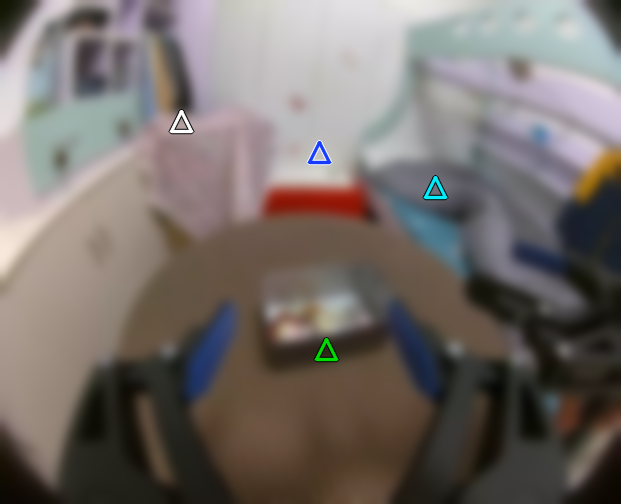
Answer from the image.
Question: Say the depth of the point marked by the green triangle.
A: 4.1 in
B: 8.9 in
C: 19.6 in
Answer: B

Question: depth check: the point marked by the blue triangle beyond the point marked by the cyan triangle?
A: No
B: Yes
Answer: B

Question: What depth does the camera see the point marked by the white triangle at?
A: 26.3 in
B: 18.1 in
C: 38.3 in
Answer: C

